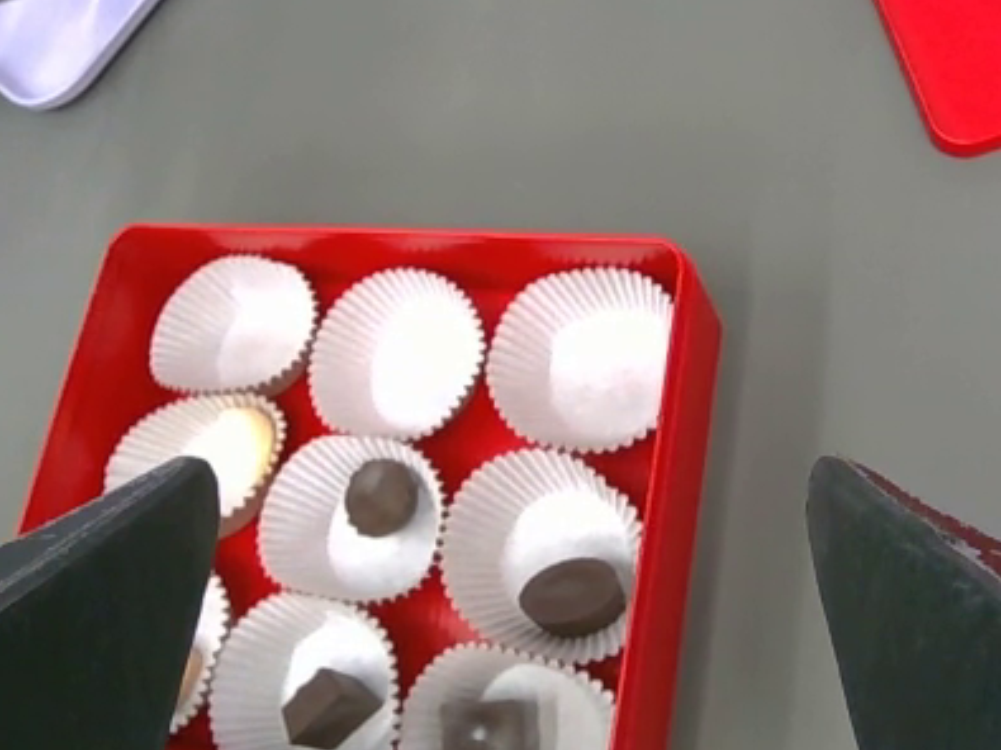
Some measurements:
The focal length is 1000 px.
Operator: Teleop here, how wide is the chocolate seen at (328, 708) so I can set the jaws?
Robot: 3.1 centimeters.
Operator: Which is at a greater distance from the camera, the red tray seen at (110, 386) or the chocolate seen at (328, 708)?
Robot: The red tray.
